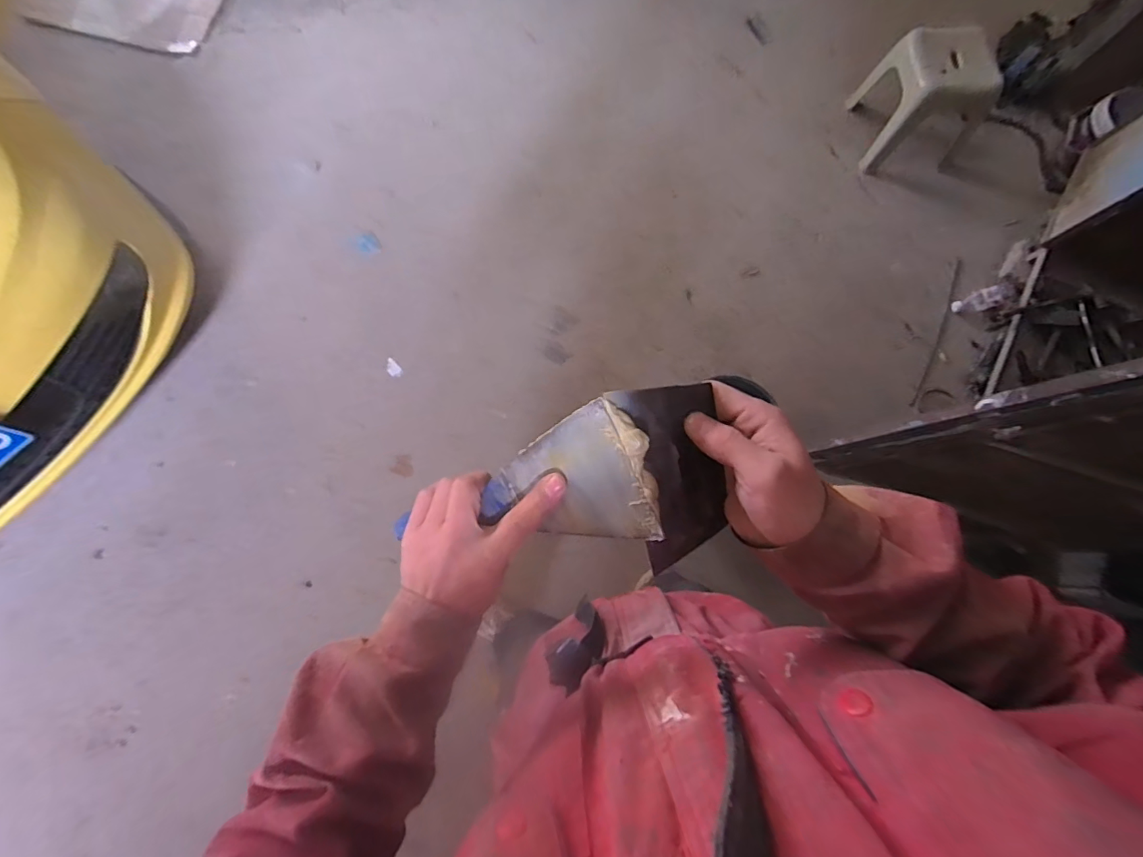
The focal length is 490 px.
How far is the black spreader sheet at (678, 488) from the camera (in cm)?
31.9
